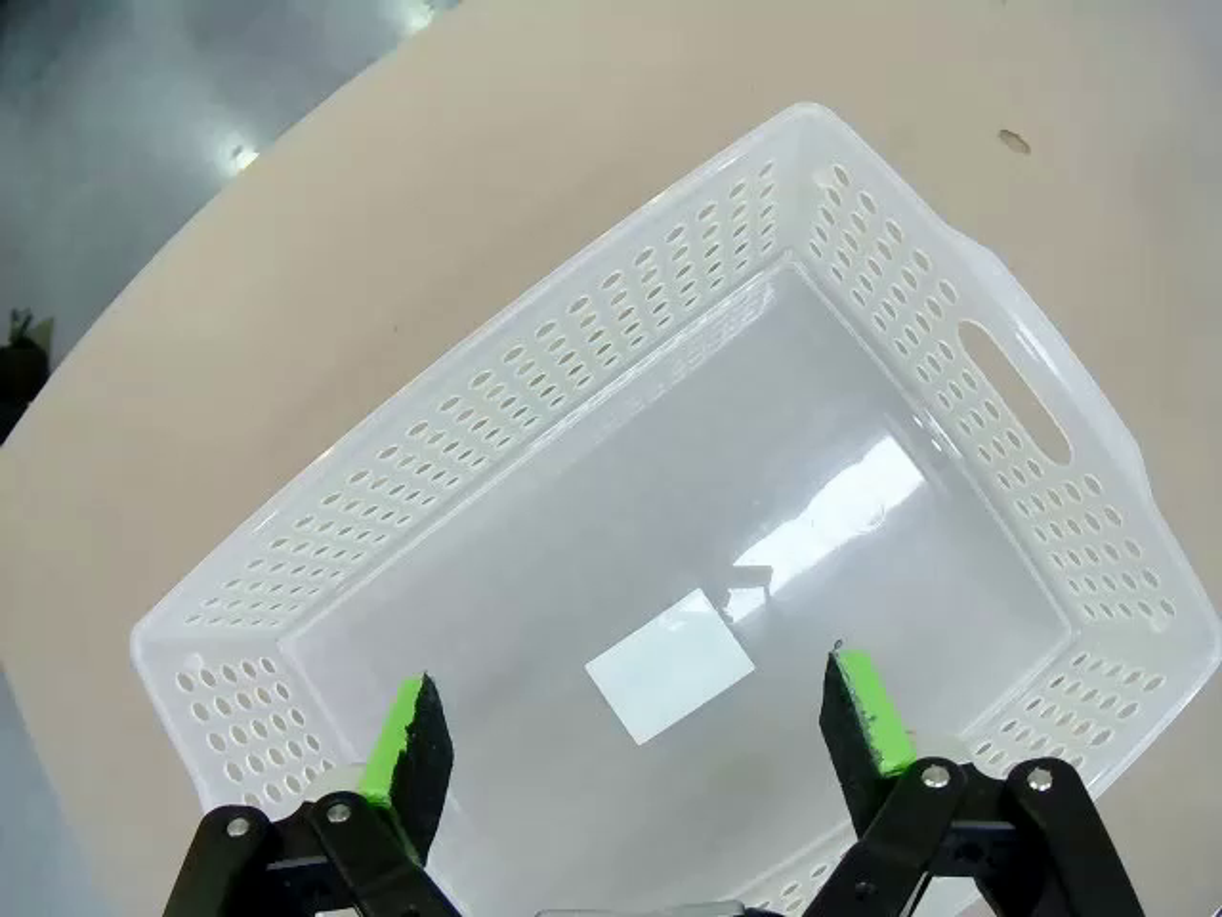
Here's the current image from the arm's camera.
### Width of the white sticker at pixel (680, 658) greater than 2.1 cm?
Yes

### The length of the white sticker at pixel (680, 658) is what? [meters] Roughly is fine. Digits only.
0.05

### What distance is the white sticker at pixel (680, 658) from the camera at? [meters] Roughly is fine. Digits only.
0.24

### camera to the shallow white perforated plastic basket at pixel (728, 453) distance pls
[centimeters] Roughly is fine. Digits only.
24

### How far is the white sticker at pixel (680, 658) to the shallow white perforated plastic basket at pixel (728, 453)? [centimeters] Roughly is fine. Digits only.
7

